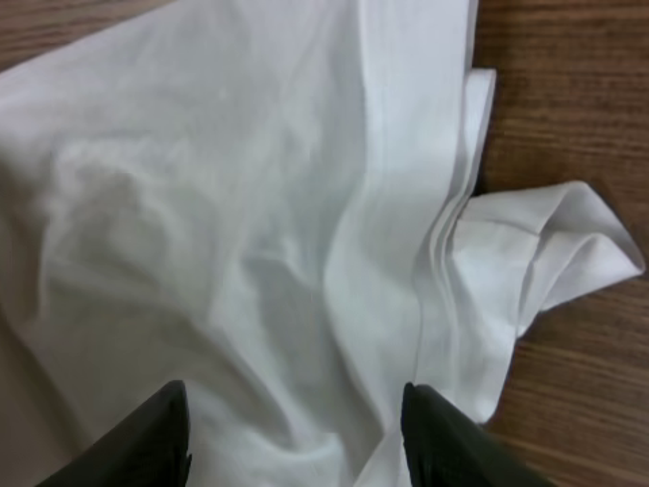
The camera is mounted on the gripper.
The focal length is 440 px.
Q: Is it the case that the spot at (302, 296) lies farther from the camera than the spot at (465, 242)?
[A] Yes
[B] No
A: A
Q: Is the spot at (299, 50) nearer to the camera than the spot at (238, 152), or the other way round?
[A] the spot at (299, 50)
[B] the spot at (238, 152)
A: A
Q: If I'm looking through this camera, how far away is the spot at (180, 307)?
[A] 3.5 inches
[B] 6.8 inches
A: B
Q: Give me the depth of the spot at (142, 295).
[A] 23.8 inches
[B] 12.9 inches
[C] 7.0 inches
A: C
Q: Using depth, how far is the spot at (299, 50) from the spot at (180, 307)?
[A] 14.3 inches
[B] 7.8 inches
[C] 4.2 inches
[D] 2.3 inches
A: C
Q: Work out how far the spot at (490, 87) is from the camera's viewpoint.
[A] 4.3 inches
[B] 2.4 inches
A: A
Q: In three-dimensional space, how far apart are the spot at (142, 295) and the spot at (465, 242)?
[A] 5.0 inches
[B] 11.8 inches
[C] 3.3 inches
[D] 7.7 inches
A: A
